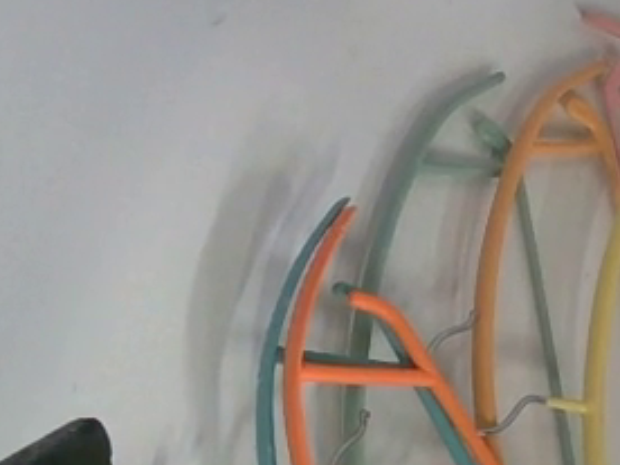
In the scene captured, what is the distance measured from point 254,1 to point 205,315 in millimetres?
148

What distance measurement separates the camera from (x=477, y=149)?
46.4 centimetres

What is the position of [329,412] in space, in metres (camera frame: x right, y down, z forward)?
(0.008, 0.073, 0.387)

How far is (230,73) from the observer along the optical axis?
0.426 meters

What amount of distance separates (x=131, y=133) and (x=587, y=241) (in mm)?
226

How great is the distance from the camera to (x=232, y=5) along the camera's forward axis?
1.438 ft

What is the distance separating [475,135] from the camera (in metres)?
0.466

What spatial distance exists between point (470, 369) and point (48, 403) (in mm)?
179

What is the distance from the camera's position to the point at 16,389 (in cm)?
34.9

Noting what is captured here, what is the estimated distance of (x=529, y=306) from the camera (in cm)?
44.5

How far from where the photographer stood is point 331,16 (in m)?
0.457

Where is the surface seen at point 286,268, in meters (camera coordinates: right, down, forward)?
(-0.009, 0.016, 0.406)

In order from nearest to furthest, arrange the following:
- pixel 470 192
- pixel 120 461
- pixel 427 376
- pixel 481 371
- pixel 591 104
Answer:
pixel 120 461 < pixel 427 376 < pixel 481 371 < pixel 470 192 < pixel 591 104

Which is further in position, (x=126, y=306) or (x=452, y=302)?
(x=452, y=302)

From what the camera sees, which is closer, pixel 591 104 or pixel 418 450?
pixel 418 450

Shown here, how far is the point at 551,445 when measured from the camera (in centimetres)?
42.5

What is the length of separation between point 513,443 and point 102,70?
234 millimetres

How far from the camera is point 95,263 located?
37.6 centimetres

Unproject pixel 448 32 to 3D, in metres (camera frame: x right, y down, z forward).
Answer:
(0.069, -0.098, 0.482)

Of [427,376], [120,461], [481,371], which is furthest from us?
[481,371]

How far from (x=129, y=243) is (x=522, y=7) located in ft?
0.819

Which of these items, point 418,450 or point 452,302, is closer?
point 418,450

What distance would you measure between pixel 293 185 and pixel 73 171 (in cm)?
9.0
